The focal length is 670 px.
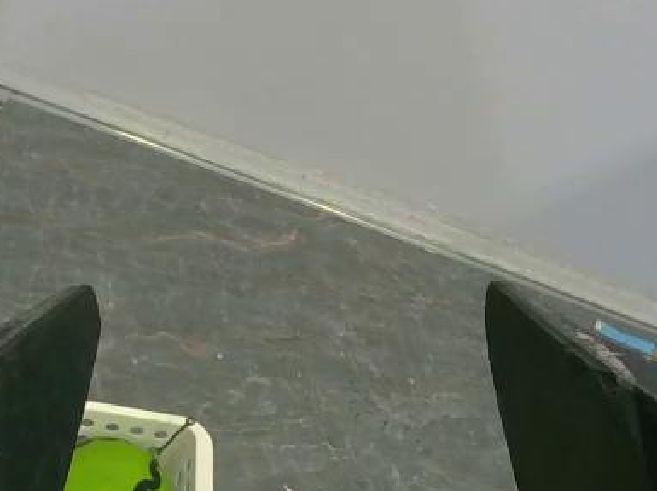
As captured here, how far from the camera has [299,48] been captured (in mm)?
723

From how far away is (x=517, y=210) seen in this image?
85.6 centimetres

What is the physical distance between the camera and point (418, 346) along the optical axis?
68.1cm

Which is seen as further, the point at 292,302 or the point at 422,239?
the point at 422,239

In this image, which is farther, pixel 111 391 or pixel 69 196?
pixel 69 196

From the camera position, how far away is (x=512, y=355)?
132 mm

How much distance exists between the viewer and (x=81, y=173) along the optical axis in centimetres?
66.1

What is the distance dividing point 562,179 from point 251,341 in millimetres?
457

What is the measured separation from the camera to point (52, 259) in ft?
1.85

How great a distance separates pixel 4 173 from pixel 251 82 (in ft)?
0.93

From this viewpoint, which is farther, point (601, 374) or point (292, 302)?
point (292, 302)

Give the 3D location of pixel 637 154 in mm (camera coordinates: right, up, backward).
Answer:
(368, 110, -804)

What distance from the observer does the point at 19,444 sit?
106mm

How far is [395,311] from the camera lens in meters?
0.71

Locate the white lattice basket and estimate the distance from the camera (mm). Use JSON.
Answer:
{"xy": [178, 440], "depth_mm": 402}

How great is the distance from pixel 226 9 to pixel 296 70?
0.10 metres

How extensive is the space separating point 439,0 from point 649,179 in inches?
13.96

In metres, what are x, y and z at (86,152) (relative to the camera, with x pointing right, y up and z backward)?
(-0.256, 0.098, -0.689)
